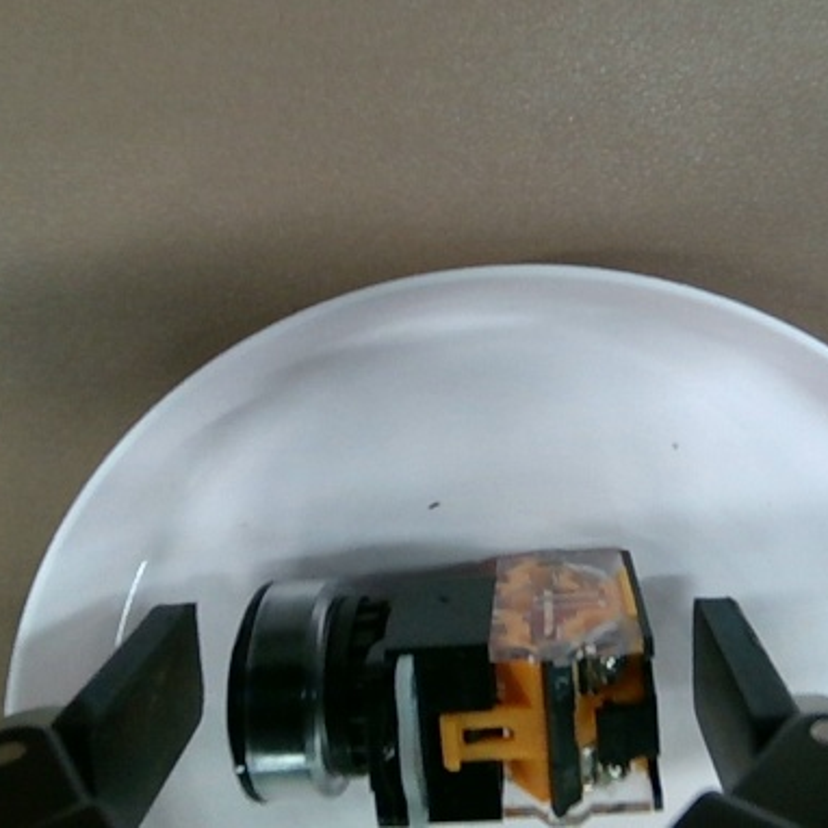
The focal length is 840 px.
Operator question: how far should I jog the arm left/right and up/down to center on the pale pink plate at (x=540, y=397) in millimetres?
right by 18 millimeters; up by 46 millimeters
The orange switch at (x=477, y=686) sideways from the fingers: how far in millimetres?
right by 7 millimeters
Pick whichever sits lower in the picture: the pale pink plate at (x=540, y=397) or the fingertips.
the fingertips
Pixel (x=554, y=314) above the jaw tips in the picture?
yes
